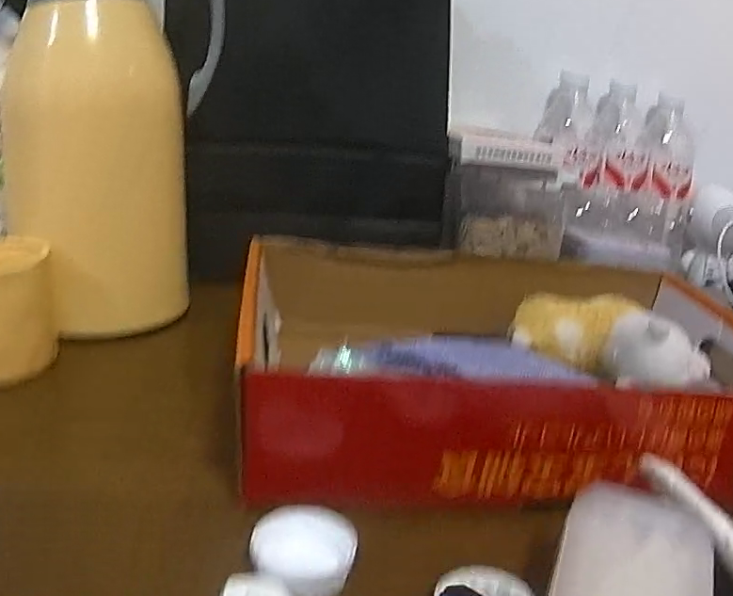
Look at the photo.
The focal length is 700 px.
| point (682, 473) z distance from camera (cm) | 32.5 |
| point (658, 422) z distance from camera (cm) | 31.2 |
| point (523, 80) z distance from camera (cm) | 74.4 |
| point (142, 384) z distance from camera (cm) | 42.3 |
| point (344, 382) z distance from camera (cm) | 28.6 |
| point (557, 471) z distance from camera (cm) | 31.5 |
| point (28, 352) z distance from camera (cm) | 41.5 |
